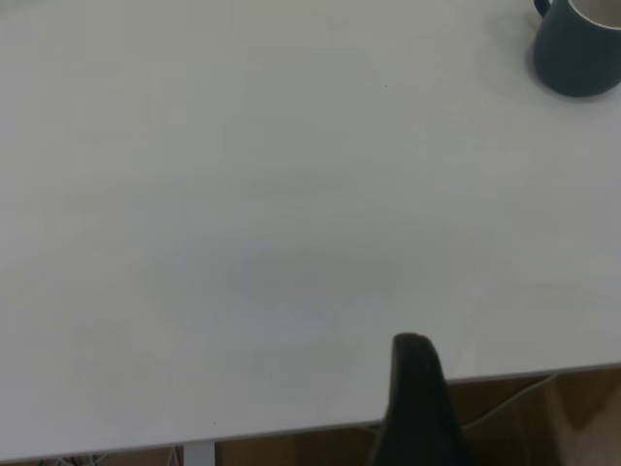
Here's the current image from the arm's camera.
I want to know how far the grey cup at (579, 49) is from the camera. I need it in mm. No need to be exact. Format: JSON
=> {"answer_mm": 521}
Check whether the distance from the camera to the spot at (469, 166) is below 200 mm. Format: JSON
=> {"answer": false}
Need depth of the spot at (78, 342) from the camera. I need it in mm. No need to be exact. Format: JSON
=> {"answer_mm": 468}
How far back from the lens is the spot at (366, 246), in mm? No need to be exact. Format: JSON
=> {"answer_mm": 503}
How far is the spot at (191, 74) from where the picture was taken, in mm? No need to be exact. Format: JSON
=> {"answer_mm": 585}
How far off is the spot at (353, 139) from whoever took this picture, in mm? No need to be exact. Format: JSON
=> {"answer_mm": 551}
